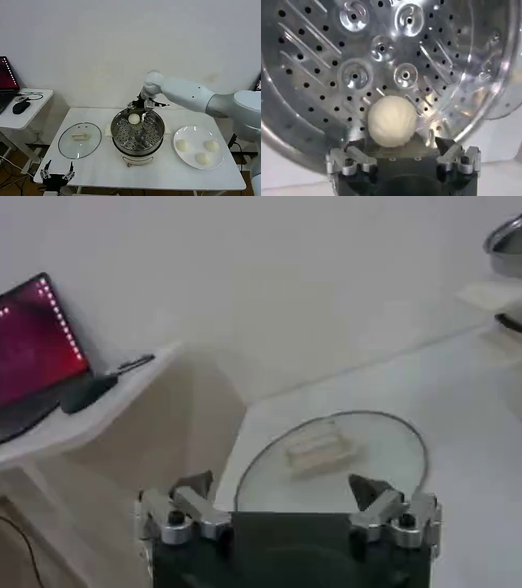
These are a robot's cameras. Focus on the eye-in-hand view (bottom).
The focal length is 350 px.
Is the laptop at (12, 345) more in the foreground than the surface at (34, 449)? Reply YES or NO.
NO

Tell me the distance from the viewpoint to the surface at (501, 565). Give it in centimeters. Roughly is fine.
approximately 31 cm

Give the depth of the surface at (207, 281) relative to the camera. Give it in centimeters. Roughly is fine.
approximately 75 cm

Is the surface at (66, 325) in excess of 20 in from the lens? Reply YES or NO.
YES

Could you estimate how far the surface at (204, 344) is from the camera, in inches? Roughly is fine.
approximately 32 in

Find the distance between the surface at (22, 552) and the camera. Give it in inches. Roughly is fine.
approximately 47 in

